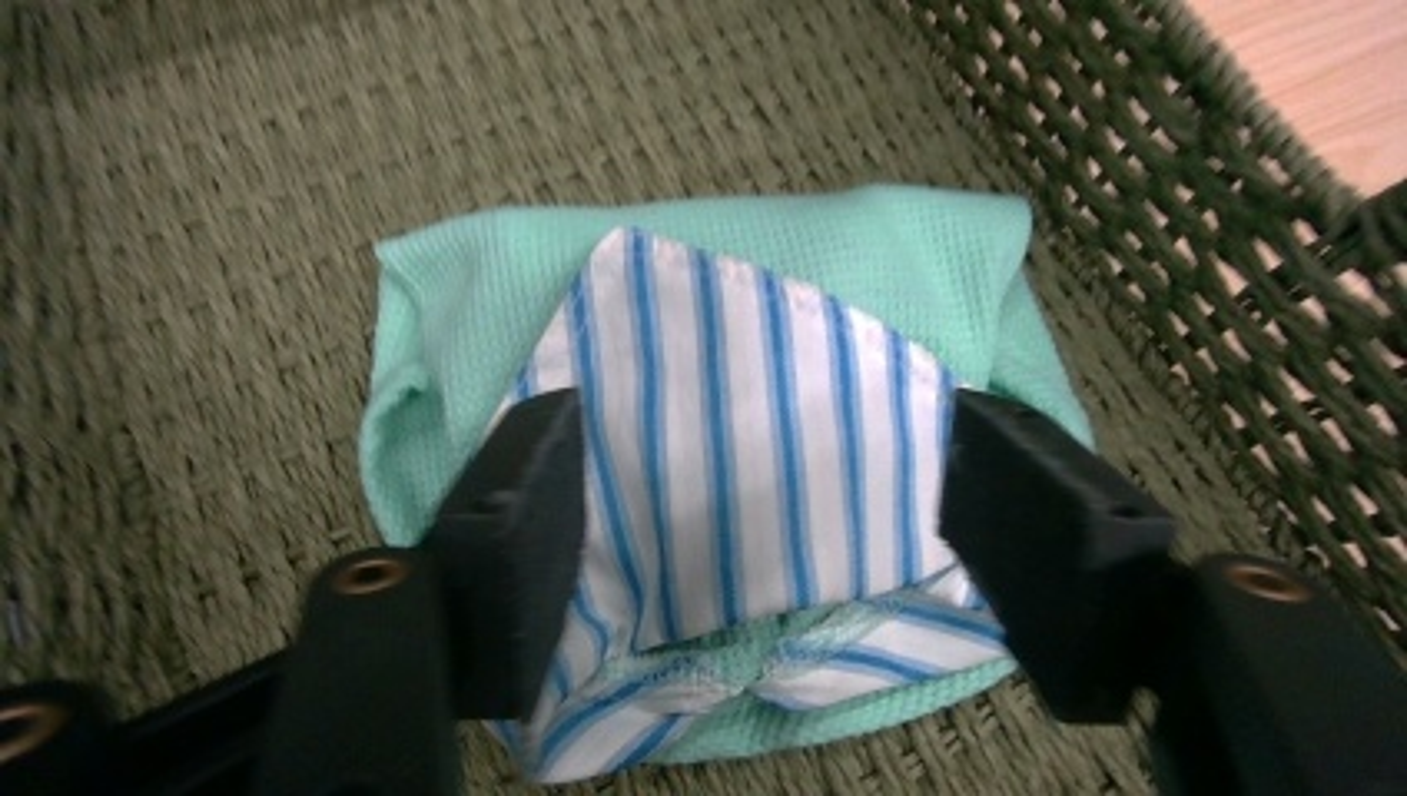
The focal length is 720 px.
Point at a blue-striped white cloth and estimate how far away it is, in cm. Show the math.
Location: (768, 406)
Edge pixels: (669, 241), (752, 695)
Size in pixels = sqrt((752 - 669)^2 + (695 - 241)^2) = 462 px
Physical size: about 9.8 cm
Depth = focal length * physical size / size in pixels = 720 * 9.8 / 462 = 15.3 cm
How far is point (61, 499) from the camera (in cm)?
14.8
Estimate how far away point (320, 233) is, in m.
0.198
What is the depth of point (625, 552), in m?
0.150
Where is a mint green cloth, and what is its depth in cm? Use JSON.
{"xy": [917, 250], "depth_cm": 17.3}
